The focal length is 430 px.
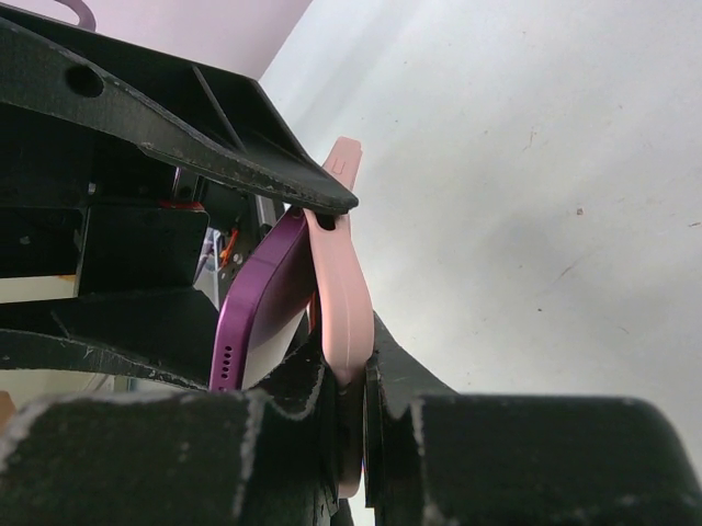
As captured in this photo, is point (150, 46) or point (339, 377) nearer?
point (339, 377)

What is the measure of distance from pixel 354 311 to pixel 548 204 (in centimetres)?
21.1

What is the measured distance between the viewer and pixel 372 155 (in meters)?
0.425

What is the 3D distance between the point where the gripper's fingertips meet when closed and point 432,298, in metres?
0.178

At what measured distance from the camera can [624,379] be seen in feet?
0.697

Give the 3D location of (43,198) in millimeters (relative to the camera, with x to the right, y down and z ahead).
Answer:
(-109, -23, 149)

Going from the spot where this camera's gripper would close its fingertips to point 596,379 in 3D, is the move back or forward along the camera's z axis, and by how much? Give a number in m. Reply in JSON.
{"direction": "forward", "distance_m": 0.072}

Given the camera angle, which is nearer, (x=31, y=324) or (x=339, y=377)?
(x=339, y=377)

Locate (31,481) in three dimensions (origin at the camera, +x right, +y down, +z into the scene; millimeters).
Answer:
(-23, 16, 31)

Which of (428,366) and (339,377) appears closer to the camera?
(339,377)

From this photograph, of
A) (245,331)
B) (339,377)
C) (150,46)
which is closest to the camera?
(339,377)

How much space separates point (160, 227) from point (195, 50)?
67.0 centimetres

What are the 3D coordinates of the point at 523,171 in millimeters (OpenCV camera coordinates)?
(114, -64, 290)

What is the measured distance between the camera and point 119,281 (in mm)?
184

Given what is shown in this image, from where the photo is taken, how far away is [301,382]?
8.2 centimetres

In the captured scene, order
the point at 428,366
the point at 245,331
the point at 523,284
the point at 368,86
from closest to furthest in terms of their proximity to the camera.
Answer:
the point at 245,331 → the point at 523,284 → the point at 428,366 → the point at 368,86

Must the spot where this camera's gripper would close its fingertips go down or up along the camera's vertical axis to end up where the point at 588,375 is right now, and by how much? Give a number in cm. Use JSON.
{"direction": "down", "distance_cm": 4.1}

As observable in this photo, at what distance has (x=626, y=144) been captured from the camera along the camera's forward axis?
0.244 m

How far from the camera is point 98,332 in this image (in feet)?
0.520

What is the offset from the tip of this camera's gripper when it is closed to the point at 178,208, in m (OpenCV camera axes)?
(-0.076, -0.042, 0.037)

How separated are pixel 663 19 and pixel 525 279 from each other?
0.563ft

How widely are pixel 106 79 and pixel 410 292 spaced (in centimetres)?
25.6

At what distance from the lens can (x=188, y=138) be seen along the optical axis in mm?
123

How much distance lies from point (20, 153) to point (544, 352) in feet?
0.846

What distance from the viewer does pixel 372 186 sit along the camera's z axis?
41.1 centimetres

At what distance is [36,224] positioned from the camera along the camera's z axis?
0.548 ft

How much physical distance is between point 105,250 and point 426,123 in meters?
0.289
